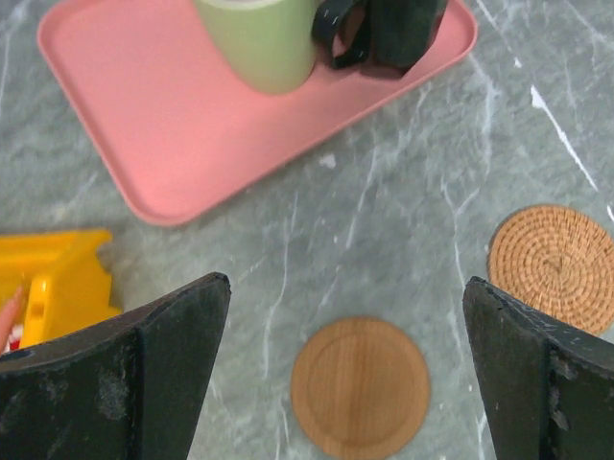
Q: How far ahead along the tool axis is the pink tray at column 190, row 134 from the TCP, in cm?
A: 17.6 cm
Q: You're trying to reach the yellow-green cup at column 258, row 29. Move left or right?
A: left
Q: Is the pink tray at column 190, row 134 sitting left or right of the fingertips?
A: left
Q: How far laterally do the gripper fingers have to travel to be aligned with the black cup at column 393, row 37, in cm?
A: right 2.6 cm
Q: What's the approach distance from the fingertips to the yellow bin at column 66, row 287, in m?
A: 0.037 m
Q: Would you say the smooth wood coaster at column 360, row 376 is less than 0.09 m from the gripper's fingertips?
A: no
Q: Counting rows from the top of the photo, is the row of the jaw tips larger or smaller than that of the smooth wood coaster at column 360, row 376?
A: smaller
